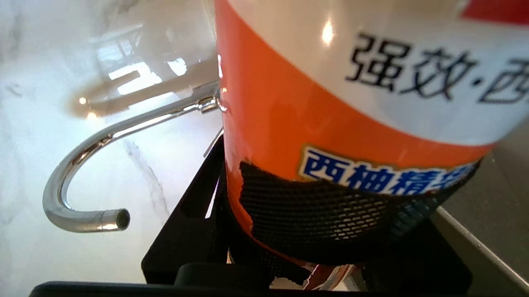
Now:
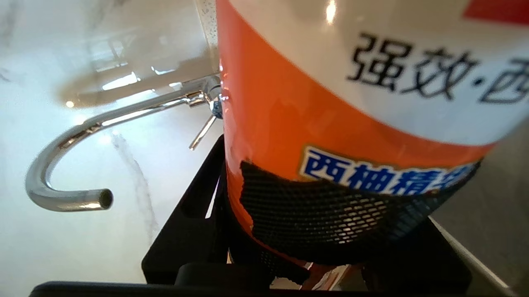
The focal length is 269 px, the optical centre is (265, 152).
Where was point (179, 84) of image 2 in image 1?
[190, 89]
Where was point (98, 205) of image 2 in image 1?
[115, 226]
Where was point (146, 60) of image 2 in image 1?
[155, 64]
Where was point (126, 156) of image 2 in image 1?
[140, 162]
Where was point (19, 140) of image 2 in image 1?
[34, 153]
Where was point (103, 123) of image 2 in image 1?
[114, 135]
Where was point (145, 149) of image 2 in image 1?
[158, 154]
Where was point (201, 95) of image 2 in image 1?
[212, 100]
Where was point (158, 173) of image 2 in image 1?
[173, 178]
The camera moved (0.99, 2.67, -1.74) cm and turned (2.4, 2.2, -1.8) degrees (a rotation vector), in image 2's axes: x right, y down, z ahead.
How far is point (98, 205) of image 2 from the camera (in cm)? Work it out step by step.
In image 1: (115, 226)
Lens distortion: small
Without the rotation = (115, 226) rotated by (-2.4, -2.2, 1.8) degrees = (97, 235)
Disparity in y = 235 − 205 = 30 px
Pixels from centre = 235 − 152 = 83 px
Depth = (focal length × move down − pixels from centre × move ahead) / disparity = (269 × 2.67 − 83 × (-1.74)) / 30 = (718.23 − (-144.42)) / 30 = 862.65 / 30 = 28.8 cm
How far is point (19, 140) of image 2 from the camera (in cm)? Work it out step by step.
In image 1: (34, 153)
Lens distortion: small
Without the rotation = (34, 153) rotated by (-2.4, -2.2, 1.8) degrees = (15, 157)
Disparity in y = 157 − 140 = 17 px
Pixels from centre = 157 − 152 = 5 px
Depth = (focal length × move down − pixels from centre × move ahead) / disparity = (269 × 2.67 − 5 × (-1.74)) / 17 = (718.23 − (-8.7)) / 17 = 726.93 / 17 = 42.8 cm
